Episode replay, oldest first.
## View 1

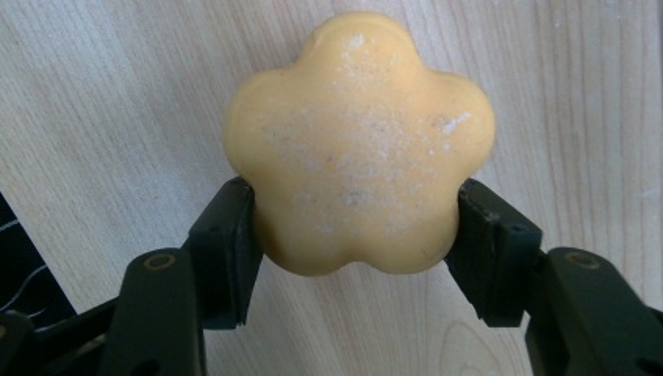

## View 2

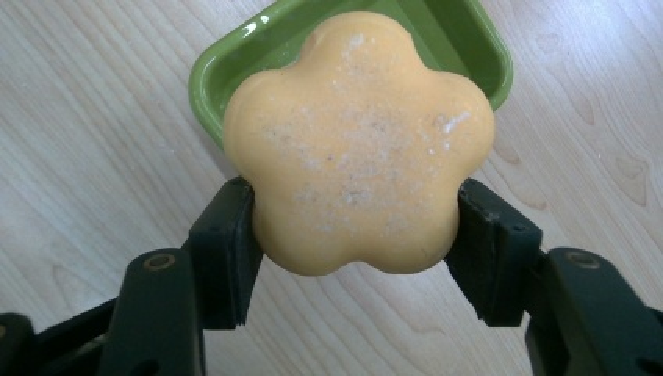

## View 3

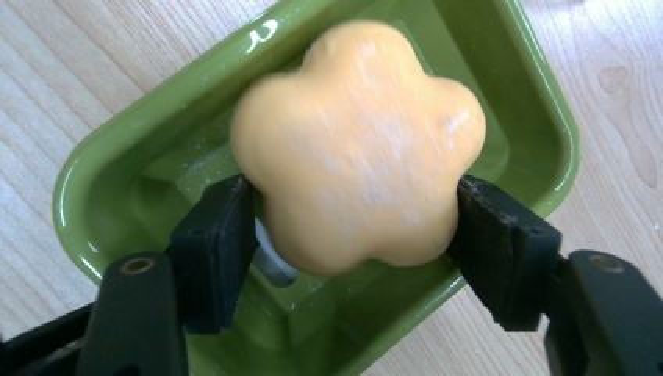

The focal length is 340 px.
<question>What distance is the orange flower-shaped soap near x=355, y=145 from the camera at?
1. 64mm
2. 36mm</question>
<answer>1</answer>
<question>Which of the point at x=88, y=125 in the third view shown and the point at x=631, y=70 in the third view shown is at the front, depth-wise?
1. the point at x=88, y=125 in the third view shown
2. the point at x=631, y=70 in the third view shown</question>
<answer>1</answer>
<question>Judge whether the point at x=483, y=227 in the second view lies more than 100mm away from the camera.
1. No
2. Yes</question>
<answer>1</answer>
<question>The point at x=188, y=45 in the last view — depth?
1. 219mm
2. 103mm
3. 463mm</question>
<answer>2</answer>
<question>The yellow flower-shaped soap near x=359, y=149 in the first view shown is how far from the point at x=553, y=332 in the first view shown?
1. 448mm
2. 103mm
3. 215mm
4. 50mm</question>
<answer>4</answer>
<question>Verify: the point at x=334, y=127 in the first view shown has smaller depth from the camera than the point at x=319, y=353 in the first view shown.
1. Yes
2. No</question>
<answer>1</answer>
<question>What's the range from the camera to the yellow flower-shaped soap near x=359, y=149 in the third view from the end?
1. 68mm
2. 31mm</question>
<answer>1</answer>
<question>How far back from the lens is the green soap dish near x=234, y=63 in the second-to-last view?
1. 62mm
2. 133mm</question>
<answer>2</answer>
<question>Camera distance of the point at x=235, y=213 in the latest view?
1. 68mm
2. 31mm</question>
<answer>1</answer>
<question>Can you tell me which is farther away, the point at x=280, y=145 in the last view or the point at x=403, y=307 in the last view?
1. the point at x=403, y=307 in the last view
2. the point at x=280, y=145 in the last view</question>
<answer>1</answer>
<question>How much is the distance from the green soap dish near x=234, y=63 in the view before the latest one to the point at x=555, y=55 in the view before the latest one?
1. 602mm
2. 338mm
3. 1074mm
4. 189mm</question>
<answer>4</answer>
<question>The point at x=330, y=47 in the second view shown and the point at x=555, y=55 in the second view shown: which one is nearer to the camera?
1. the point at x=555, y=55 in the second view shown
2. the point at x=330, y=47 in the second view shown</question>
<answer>2</answer>
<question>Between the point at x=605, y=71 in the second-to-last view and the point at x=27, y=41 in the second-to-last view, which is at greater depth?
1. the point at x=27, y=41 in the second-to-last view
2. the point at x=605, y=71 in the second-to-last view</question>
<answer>2</answer>
